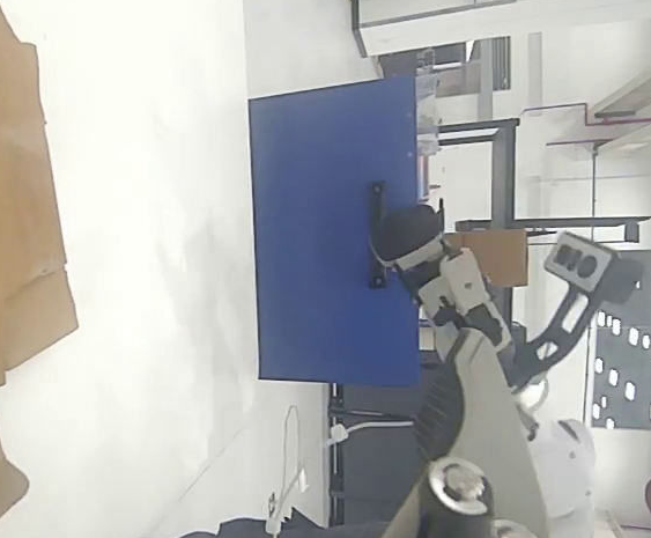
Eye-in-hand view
How far away from the viewer does the spot at [21, 50] sit? Use a full sentence. As far as I can tell, the spot at [21, 50] is 9.7 inches from the camera.
Please report the distance between the lens and the spot at [319, 98]. Use a full sentence. The range from the camera to the spot at [319, 98] is 30.9 inches.
how far away is the spot at [540, 4] from the camera in this shot
Use a full sentence. Measured from the camera, the spot at [540, 4] is 247.4 inches away.
Compare the spot at [482, 9] with the spot at [126, 399]: which one is closer to the camera? Use a full sentence. In the depth comparison of the spot at [482, 9] and the spot at [126, 399], the closer one is the spot at [126, 399].
How far into the scene is the spot at [479, 532], counting from the camera? Use a full sentence. The spot at [479, 532] appears at a camera distance of 3.3 inches.
Is the gap between the camera and the spot at [326, 330] smaller than 23 inches? nope
